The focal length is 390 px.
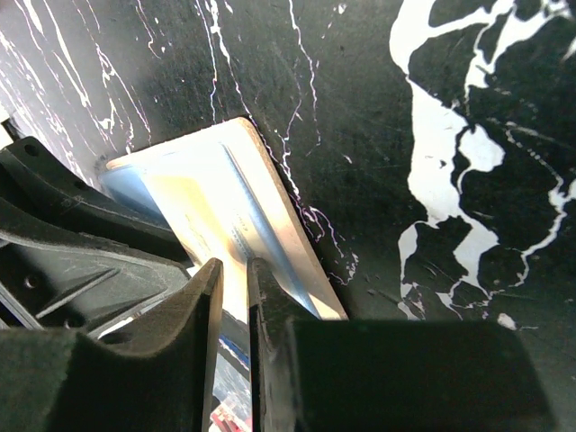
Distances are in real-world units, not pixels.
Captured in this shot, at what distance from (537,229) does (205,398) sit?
99mm

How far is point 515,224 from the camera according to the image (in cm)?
7.6

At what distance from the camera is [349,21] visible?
74 millimetres

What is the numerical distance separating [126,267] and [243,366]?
0.194m

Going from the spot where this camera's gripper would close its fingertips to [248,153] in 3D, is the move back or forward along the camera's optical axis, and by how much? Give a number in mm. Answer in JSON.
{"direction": "back", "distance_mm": 29}

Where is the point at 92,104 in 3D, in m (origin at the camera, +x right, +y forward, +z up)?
(-0.110, 0.210, 0.063)

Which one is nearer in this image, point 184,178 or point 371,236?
point 371,236

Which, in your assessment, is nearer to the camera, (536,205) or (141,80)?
(536,205)

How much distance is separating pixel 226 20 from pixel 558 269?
9.0 cm

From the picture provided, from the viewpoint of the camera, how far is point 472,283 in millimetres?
92

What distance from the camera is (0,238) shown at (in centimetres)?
17.3

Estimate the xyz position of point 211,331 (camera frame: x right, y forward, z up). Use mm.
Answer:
(-25, 124, -37)

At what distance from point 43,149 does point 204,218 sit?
121 millimetres

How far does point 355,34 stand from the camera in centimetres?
7.5

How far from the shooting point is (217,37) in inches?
4.03

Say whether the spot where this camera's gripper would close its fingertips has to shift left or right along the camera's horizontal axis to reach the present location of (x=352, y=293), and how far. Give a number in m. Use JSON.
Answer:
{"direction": "right", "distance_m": 0.042}

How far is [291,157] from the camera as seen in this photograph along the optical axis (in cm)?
11.1

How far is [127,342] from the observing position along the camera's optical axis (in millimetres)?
66

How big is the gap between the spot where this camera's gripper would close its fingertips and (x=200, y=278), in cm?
2.9

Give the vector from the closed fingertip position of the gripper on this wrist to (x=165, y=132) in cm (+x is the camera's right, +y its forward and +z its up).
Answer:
(-3.1, 1.4, 5.5)

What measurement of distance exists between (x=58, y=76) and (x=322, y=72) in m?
0.209

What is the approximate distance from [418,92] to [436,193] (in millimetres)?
22

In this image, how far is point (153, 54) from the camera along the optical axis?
0.430 feet

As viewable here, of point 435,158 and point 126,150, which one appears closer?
point 435,158

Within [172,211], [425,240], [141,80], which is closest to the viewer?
[425,240]

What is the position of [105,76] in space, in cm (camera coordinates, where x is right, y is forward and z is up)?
(-8.3, 17.1, 6.4)

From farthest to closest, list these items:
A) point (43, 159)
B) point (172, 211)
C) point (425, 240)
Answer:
point (43, 159)
point (172, 211)
point (425, 240)
